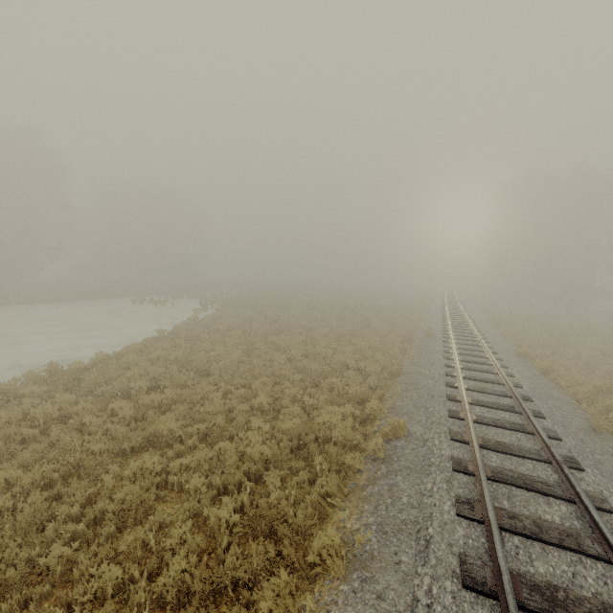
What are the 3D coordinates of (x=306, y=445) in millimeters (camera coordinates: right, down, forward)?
(12, 3399, 7477)

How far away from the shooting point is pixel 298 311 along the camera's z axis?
27391 mm

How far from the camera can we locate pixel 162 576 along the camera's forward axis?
422 cm

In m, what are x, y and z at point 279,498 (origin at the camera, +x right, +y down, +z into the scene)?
(-0.51, 3.62, 5.78)

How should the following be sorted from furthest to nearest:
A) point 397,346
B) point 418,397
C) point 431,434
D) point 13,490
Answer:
point 397,346 > point 418,397 > point 431,434 > point 13,490

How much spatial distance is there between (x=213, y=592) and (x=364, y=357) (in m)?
10.6

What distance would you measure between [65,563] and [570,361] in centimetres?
2088

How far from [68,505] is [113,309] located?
89.8 feet

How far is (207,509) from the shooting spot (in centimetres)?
544

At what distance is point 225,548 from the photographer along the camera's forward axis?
478cm

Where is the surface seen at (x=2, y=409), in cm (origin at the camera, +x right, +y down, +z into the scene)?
(-836, 283, 842)

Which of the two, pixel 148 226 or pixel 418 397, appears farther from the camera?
pixel 148 226

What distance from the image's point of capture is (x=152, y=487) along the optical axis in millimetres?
5797

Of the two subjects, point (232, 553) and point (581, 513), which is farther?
point (581, 513)

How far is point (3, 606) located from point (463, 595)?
223 inches

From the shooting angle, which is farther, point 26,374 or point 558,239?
point 558,239

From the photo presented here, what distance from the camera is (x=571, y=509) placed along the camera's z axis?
5.26 m

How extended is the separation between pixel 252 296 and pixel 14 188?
2633cm

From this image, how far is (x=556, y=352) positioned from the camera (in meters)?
17.4

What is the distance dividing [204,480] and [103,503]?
66.1 inches

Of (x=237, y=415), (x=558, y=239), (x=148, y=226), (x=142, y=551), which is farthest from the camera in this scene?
(x=148, y=226)
